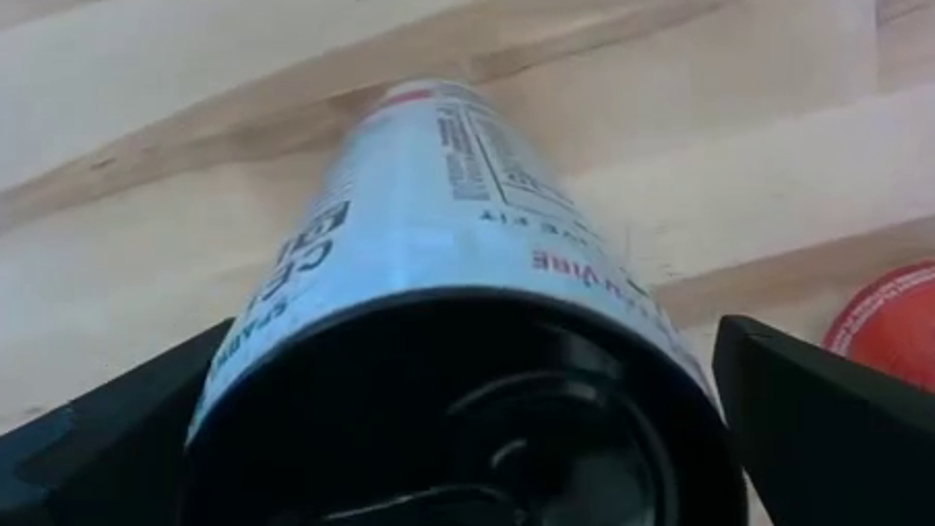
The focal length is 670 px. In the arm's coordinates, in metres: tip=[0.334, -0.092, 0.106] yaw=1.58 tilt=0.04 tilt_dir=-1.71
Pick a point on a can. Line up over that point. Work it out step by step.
Can: at (449, 359)
Spot straight below the gripper: (494, 357)
Gap right in the picture ~ -0.007 m
Gap up in the picture ~ 0.020 m
Picture right, in the arm's axes = (cos(yaw), sin(yaw)) = (cos(1.58), sin(1.58)) = (-0.009, 1.000)
Picture up, in the arm's axes = (-sin(yaw), cos(yaw)) = (-1.000, -0.009)
Move = gap right * picture right + gap up * picture up = -0.007 * (-0.009, 1.000) + 0.020 * (-1.000, -0.009) = (-0.020, -0.007) m
New position = tip + move = (0.334, -0.092) + (-0.020, -0.007) = (0.314, -0.099) m
Distance to move = sqrt((-0.020)**2 + (-0.007)**2) = 0.021 m
Already lined up (within 0.02 m)? 0.021 >= 0.02, so no
